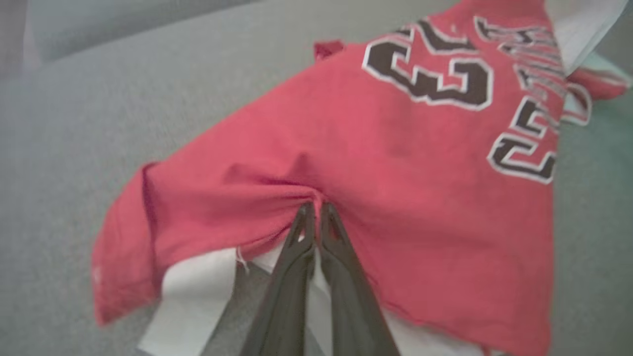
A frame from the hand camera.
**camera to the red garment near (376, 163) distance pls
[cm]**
11.3 centimetres.

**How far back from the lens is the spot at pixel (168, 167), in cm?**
11.8 centimetres.

